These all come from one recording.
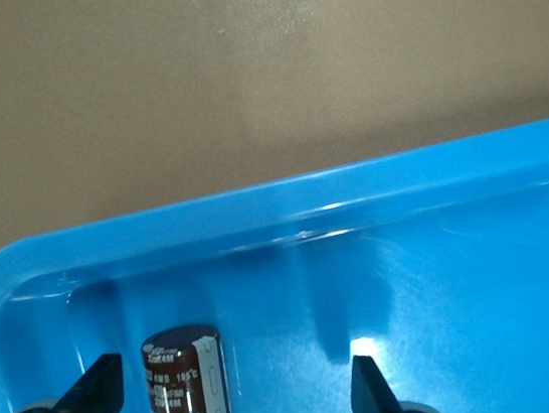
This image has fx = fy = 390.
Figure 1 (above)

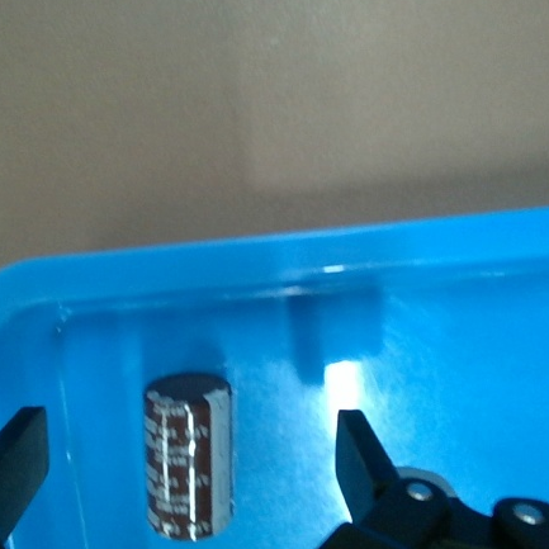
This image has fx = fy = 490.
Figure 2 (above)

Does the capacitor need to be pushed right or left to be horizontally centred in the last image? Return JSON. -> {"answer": "right"}
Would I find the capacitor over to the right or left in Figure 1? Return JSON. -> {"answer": "left"}
